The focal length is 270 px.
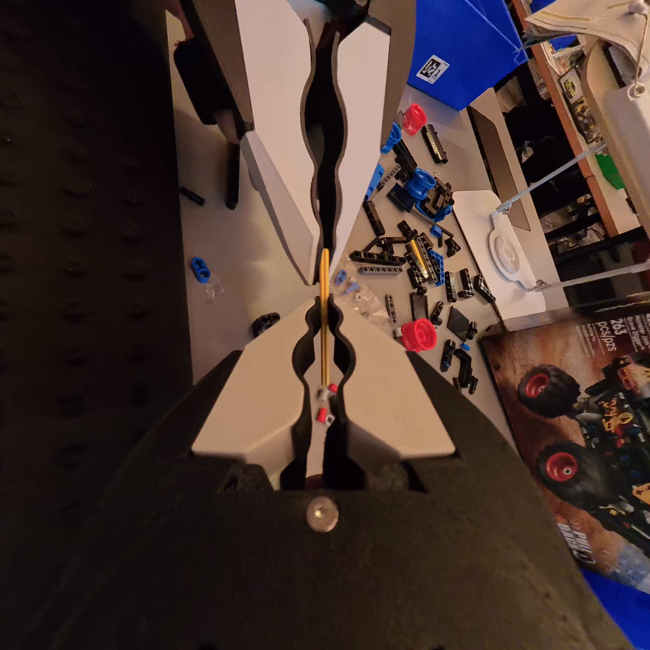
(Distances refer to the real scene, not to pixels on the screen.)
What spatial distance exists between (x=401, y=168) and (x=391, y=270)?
14.8 cm

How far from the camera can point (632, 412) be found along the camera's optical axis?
235mm

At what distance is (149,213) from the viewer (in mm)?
156

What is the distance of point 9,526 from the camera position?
0.102 meters

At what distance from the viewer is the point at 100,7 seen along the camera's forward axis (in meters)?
0.171

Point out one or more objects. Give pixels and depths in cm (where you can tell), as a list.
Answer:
- small black connector (265, 322)
- thin yellow axle (325, 316): 13.2 cm

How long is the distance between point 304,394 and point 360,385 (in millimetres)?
17

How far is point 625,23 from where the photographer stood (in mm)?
261

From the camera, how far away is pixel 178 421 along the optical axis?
0.070 m

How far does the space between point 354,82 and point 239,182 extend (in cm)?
13.4

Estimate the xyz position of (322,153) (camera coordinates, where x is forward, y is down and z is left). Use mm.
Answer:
(131, -83, 1)

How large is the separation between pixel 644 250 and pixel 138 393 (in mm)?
1592

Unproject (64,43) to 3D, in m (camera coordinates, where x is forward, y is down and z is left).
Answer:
(0.154, -0.159, 0.148)

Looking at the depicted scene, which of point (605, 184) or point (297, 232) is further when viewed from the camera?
point (605, 184)

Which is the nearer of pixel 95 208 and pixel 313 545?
pixel 313 545

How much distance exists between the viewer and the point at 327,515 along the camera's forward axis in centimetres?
5.2

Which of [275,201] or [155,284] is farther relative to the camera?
[155,284]

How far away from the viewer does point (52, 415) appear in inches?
4.53
